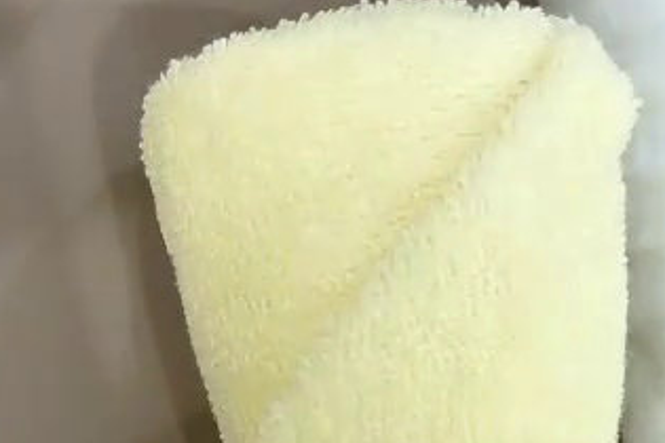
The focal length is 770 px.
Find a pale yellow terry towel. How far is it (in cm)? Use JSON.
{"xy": [385, 180], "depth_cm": 9.3}
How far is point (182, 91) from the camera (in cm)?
9.4
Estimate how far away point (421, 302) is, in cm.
9.3
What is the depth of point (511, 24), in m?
0.09
